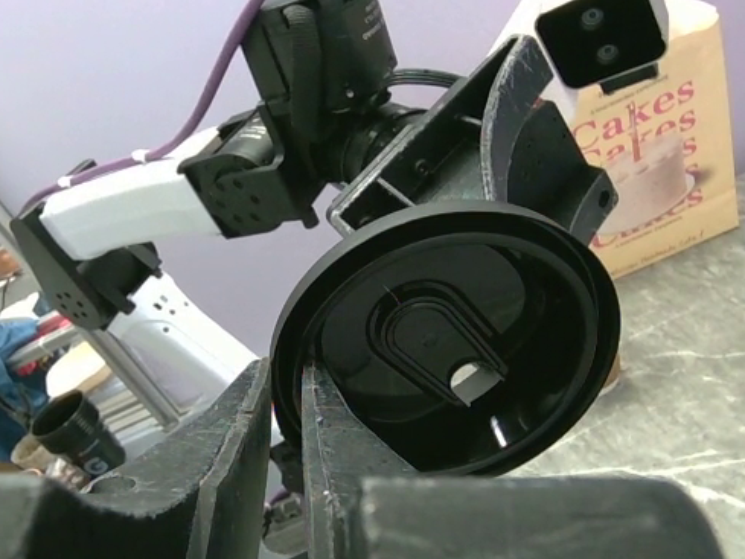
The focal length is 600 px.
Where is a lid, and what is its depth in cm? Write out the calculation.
Position in the image: (459, 320)
Opposite edges: (278, 322), (616, 349)
Apparent size = √((616 - 278)² + (349 - 322)²) = 339 px
Actual size ≈ 8.3 cm
Distance from the camera = focal length × actual size / apparent size = 600 × 8.3 / 339 = 14.7 cm
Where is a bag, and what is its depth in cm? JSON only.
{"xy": [658, 133], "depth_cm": 64.3}
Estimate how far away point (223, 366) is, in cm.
55.2
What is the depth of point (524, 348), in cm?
16.2
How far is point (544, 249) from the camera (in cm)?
13.3
